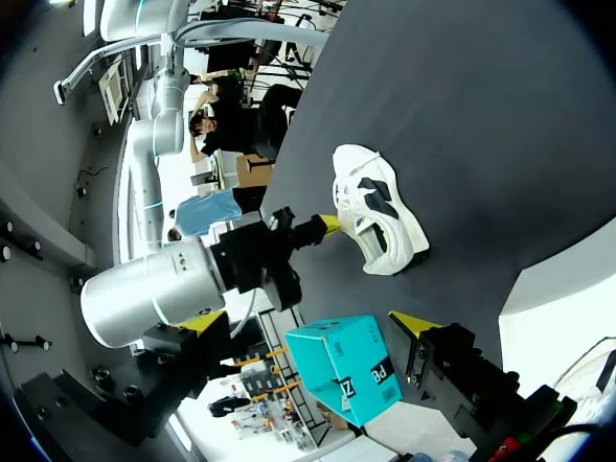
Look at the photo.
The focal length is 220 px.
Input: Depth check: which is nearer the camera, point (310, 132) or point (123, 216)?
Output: Of point (310, 132) and point (123, 216), the one in front from the camera's view is point (310, 132).
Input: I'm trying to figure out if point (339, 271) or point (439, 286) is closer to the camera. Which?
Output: When point (339, 271) and point (439, 286) are compared by distance to the camera, the closer is point (439, 286).
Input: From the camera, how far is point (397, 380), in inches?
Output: Point (397, 380) has a depth from the camera of 18.4 inches.
